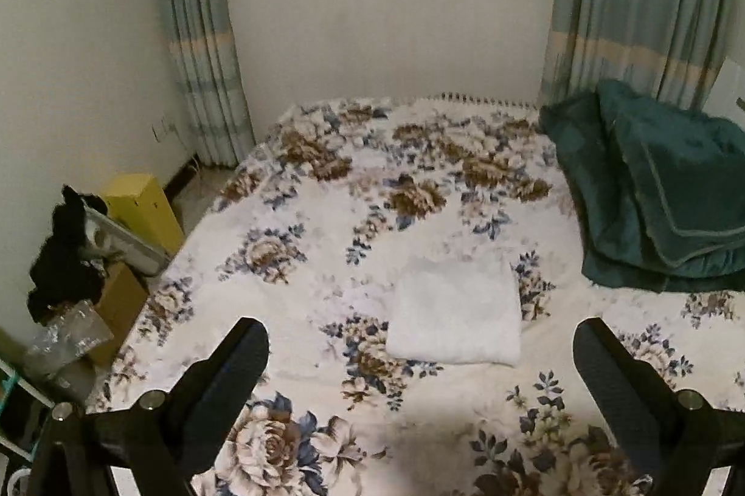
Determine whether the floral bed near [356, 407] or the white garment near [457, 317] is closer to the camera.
floral bed
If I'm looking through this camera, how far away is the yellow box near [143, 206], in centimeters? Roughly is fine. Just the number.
123
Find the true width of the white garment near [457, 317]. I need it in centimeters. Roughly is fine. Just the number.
26
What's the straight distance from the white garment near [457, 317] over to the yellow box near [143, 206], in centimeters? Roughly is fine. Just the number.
134
